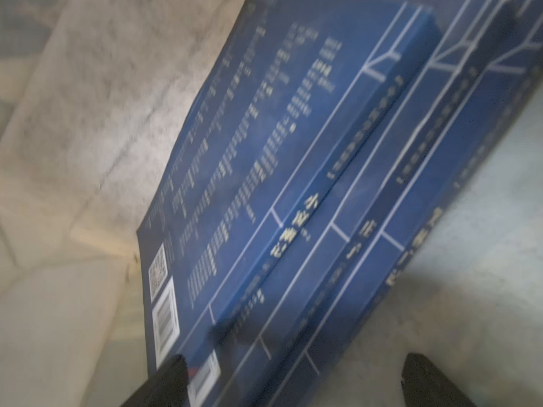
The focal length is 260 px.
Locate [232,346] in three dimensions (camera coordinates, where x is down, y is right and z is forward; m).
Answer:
(0.055, -0.015, 0.111)

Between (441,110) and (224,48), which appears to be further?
(224,48)

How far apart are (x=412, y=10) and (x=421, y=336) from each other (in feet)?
0.333

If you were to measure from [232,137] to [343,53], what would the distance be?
6.8 cm

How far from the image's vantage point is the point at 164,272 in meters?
0.161

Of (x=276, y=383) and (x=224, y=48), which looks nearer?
(x=276, y=383)

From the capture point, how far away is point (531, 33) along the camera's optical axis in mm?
69

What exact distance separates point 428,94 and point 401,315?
0.074 m

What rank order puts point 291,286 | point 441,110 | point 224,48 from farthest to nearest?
point 224,48 → point 291,286 → point 441,110

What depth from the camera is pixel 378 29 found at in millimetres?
86

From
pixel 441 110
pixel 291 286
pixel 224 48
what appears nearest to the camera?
pixel 441 110

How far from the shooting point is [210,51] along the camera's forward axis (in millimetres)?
180

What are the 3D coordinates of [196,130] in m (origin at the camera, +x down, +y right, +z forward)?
(-0.043, -0.047, 0.175)

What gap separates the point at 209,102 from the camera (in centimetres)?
17.1

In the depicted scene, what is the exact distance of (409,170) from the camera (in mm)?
80

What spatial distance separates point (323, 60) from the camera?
10.1cm

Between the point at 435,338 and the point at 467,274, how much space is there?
2.4 centimetres

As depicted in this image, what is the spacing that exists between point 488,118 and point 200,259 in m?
0.127

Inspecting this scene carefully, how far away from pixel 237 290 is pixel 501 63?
0.372ft

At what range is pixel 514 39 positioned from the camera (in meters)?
0.071

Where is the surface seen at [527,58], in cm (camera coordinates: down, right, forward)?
(-3.8, 7.2, 6.8)

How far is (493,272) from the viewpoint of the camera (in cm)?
8.1
